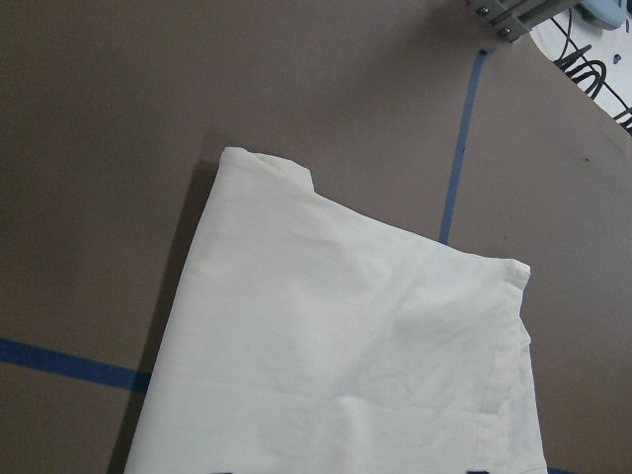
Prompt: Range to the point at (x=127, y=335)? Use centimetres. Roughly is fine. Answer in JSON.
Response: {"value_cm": 24}

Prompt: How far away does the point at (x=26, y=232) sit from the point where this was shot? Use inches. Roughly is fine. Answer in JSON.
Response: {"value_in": 9}

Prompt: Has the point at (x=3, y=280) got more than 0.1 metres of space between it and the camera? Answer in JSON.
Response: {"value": true}

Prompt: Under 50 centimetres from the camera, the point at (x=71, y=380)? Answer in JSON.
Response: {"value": true}

